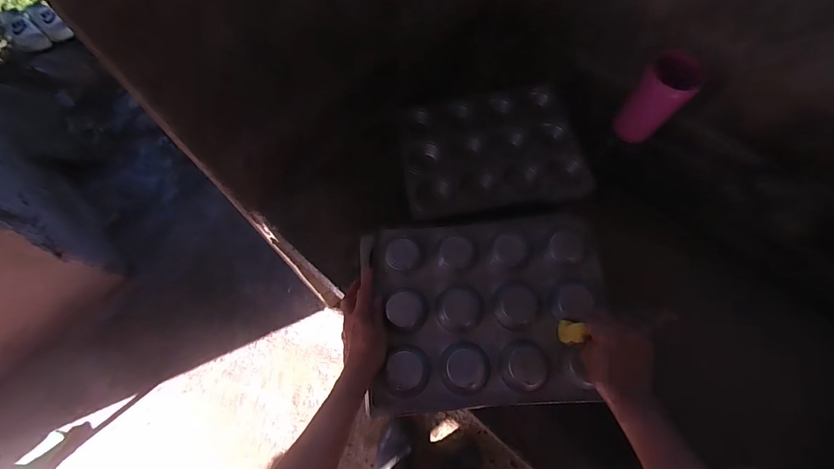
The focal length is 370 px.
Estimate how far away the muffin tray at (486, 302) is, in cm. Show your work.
Edges: (377, 291), (605, 291)
Physical size ≈ 31.1 cm
Size in pixels = 605 - 377 = 228 px
Depth = focal length × physical size / size in pixels = 370 × 31.1 / 228 = 50.5 cm
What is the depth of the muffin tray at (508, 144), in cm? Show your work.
Edges: (403, 164), (578, 141)
Physical size ≈ 32.1 cm
Size in pixels = √((578 - 403)² + (164 - 141)²) = 177 px
Depth = focal length × physical size / size in pixels = 370 × 32.1 / 177 = 67.1 cm
